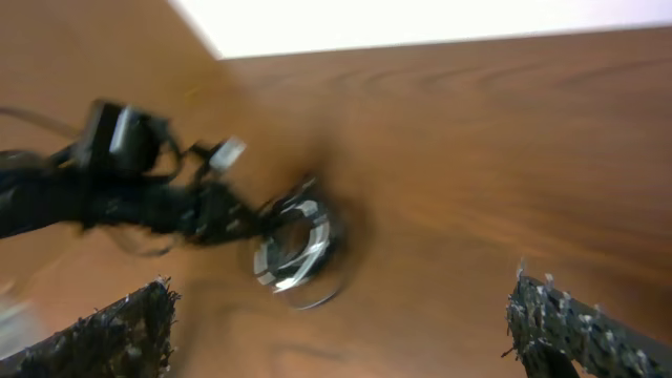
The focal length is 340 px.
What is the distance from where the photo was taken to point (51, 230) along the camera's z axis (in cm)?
80.3

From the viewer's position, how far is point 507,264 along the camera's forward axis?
35.3 centimetres

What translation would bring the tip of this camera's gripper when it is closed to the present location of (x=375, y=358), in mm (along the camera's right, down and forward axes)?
(45, 147, 266)

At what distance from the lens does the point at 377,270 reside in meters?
0.417

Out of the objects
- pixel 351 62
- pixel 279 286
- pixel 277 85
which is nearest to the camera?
pixel 279 286

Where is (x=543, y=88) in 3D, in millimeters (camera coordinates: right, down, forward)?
(280, -132, 451)

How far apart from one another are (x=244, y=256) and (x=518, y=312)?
482 millimetres

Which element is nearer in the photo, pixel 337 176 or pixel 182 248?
pixel 337 176

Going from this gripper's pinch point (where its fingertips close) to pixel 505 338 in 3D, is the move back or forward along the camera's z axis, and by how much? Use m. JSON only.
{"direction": "forward", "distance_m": 0.224}

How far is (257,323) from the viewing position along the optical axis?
0.450 metres

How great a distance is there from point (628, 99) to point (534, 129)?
100mm

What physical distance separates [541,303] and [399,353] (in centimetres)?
30.7

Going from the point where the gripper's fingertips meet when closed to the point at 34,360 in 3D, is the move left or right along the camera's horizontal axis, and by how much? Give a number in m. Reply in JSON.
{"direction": "left", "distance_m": 0.050}

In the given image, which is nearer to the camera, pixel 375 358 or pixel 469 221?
pixel 375 358

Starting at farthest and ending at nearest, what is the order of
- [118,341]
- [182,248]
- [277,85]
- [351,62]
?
[277,85] → [351,62] → [182,248] → [118,341]

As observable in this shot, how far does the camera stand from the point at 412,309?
37.2cm

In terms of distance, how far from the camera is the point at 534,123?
0.429 metres

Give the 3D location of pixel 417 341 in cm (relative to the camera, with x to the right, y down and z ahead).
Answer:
(8.7, 16.0, 35.1)

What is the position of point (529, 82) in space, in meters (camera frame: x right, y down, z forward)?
(0.271, -0.145, 0.466)

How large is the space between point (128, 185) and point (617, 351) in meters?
0.384

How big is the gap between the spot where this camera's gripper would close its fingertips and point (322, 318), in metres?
0.343

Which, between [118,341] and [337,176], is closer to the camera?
[118,341]

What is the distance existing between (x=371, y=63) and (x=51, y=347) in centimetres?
66.9

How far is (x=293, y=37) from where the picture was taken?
2.572 feet

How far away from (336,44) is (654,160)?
1.890 feet

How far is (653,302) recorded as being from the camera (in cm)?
28.6

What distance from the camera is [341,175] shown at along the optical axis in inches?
20.89
